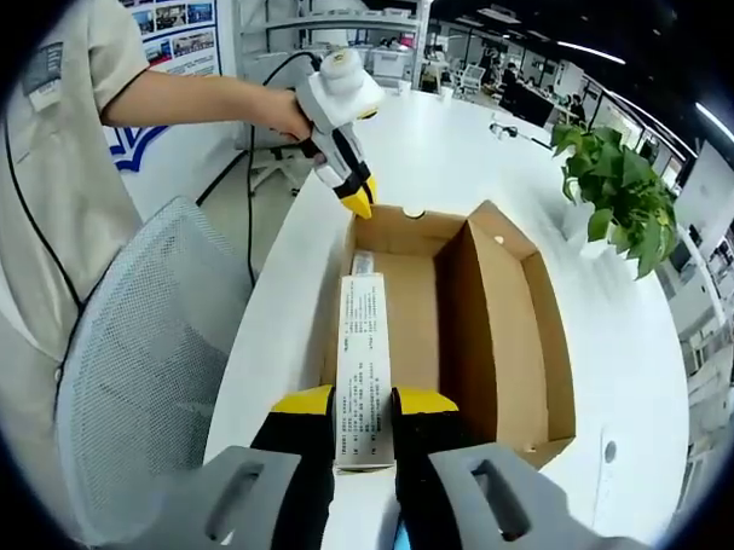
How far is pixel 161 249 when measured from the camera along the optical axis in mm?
215

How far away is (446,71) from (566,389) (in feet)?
18.603

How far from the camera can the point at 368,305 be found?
0.145 meters

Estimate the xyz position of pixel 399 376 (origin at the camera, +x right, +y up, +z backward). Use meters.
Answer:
(0.038, -0.118, -0.278)

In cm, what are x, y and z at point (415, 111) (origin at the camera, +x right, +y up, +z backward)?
(19.9, 66.6, -87.4)

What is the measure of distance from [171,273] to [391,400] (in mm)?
270

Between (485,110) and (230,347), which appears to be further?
(485,110)

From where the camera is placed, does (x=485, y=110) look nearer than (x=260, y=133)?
Yes

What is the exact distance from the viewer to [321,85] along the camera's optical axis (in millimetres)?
190

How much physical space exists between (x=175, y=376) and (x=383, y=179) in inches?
20.29

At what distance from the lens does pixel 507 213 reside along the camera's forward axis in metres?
0.489

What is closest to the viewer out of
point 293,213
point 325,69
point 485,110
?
point 325,69

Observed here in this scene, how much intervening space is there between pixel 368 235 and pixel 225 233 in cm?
143.6

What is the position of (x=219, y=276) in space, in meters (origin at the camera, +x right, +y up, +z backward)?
(-0.191, -0.001, -0.292)

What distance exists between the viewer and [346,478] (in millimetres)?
205

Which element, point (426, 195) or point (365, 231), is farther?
point (426, 195)

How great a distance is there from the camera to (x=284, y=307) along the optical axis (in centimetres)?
32.5

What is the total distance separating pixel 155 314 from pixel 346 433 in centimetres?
25.5

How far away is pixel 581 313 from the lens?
344 millimetres

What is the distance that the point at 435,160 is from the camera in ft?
1.970

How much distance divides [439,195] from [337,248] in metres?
0.256

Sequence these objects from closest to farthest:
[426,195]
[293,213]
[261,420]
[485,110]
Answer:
[261,420]
[293,213]
[426,195]
[485,110]

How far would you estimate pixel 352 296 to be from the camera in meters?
0.149
